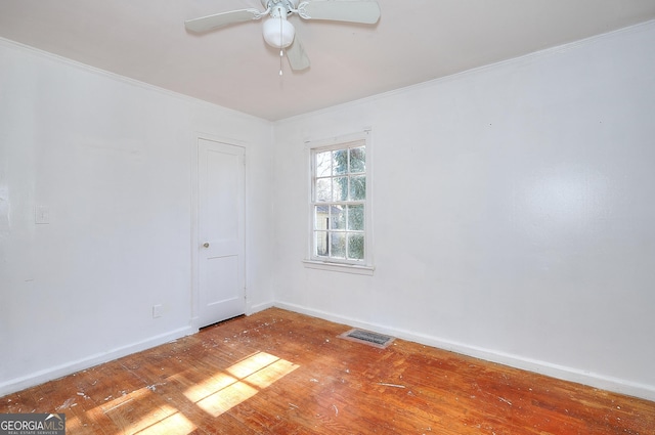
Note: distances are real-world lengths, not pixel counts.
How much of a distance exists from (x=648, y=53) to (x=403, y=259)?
2.41 metres

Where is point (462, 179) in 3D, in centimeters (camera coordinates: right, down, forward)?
(126, -35, 295)

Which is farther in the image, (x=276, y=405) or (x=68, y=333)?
(x=68, y=333)

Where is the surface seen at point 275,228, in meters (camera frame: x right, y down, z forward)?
(-0.73, 0.16, 4.41)

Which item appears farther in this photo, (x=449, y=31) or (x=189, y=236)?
(x=189, y=236)

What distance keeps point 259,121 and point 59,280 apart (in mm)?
2763

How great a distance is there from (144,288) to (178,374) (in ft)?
3.14

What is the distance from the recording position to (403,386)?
2.41 meters

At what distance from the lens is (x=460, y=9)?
6.59 feet

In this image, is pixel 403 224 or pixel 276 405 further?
pixel 403 224

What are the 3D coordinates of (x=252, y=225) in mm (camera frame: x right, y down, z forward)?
(-990, 108, 4141)

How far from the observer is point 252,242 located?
4137mm

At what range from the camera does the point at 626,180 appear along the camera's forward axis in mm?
2285

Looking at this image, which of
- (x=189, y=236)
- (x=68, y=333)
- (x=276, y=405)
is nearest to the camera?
(x=276, y=405)

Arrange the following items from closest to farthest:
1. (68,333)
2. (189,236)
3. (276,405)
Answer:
(276,405), (68,333), (189,236)

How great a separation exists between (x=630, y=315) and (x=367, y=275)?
2.16 metres

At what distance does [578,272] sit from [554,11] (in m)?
1.87

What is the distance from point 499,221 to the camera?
276cm

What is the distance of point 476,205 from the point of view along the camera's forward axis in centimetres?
288

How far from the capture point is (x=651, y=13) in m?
2.09

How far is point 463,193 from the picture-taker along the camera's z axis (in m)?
2.94

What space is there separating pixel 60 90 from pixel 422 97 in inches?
126

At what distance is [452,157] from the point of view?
9.82ft
